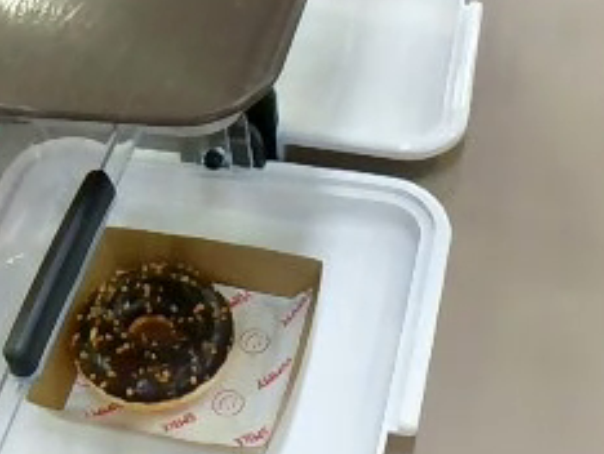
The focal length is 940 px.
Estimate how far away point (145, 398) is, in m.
0.511
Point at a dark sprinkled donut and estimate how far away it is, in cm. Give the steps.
Pixel: (153, 334)
Endpoints: (98, 390), (206, 282)
Span in the image = √((206 − 98)² + (390 − 282)²) = 153 px
Physical span ≈ 9.1 cm
Depth = focal length × physical span ÷ span in the image = 940 × 9.1 ÷ 153 = 55.9 cm
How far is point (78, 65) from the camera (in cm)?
39.1
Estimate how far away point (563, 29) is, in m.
0.709
